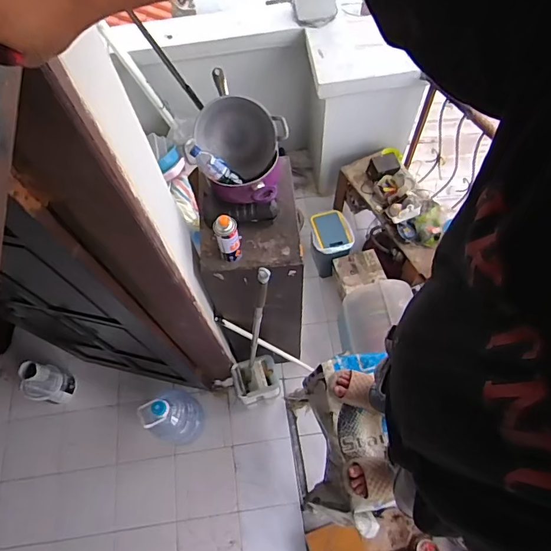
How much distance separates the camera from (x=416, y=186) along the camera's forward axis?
2427mm

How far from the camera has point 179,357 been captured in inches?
64.91

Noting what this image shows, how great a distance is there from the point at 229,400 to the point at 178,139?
148.6cm

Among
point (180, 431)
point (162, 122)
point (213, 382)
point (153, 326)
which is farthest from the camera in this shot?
point (162, 122)

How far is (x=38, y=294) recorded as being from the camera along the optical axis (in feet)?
4.15

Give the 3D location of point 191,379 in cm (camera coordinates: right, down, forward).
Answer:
(-41.0, 50.8, 205.7)

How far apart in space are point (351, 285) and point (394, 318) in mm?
305

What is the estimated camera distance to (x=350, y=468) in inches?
47.31

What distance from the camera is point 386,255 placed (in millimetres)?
2447

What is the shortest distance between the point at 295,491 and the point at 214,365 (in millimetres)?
736

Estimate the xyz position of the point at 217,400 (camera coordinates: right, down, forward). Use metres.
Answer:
(-0.292, 0.633, 2.137)

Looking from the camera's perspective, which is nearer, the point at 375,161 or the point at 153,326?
the point at 153,326

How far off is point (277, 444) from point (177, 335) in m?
1.03

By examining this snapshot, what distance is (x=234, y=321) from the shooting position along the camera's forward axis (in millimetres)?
1661

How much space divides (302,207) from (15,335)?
1.74 metres

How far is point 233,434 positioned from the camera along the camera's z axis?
6.933 ft

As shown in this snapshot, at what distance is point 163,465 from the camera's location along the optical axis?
207.4 centimetres

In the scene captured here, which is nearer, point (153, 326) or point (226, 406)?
point (153, 326)

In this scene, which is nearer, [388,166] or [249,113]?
[249,113]

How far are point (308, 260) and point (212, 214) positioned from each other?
4.443ft

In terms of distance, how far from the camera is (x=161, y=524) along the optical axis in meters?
1.93

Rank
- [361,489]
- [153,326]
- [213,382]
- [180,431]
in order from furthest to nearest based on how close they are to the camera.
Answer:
[213,382]
[180,431]
[153,326]
[361,489]

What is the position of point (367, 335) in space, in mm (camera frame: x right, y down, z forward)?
(527, 342, 2408)
